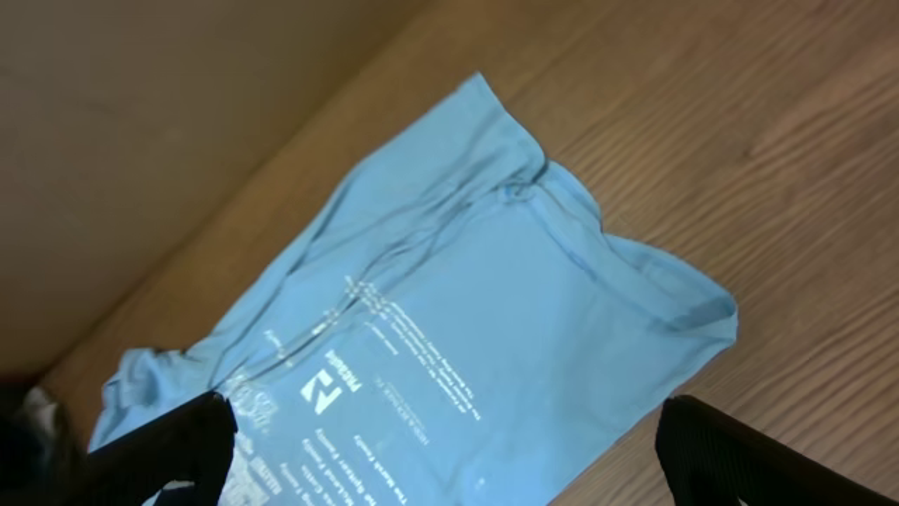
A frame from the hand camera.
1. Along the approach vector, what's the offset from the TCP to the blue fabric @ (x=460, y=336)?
334mm forward.
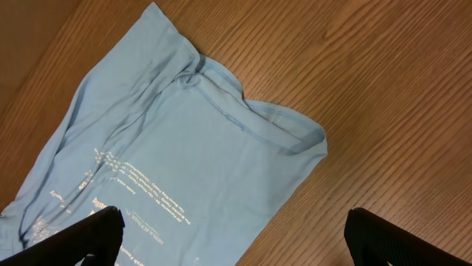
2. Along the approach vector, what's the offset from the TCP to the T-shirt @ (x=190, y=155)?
277mm forward.
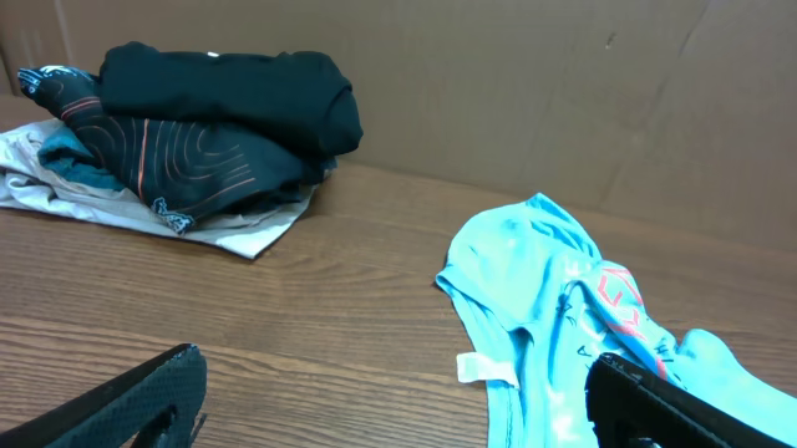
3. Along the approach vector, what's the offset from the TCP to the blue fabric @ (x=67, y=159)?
267mm forward.
